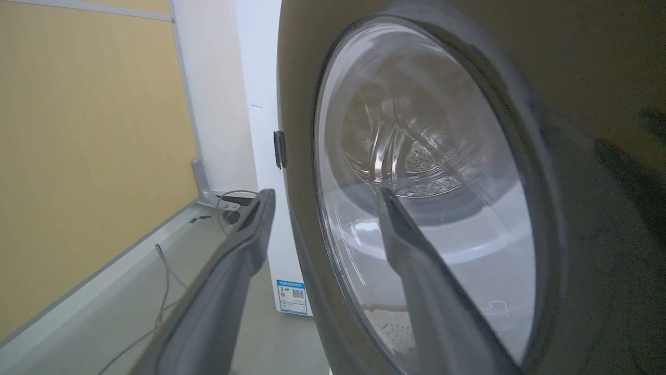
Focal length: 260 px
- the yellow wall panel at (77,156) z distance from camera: 25.3 inches.
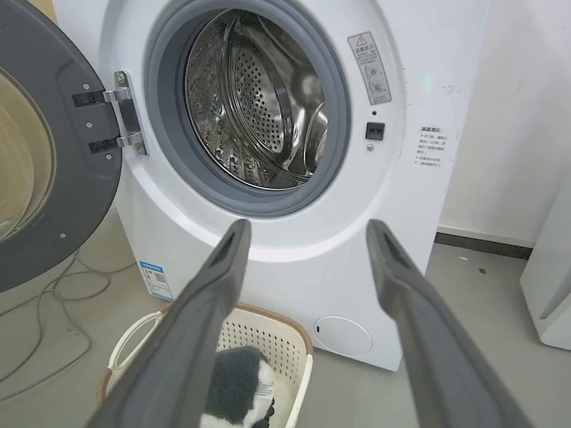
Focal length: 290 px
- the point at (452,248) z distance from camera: 35.7 inches.
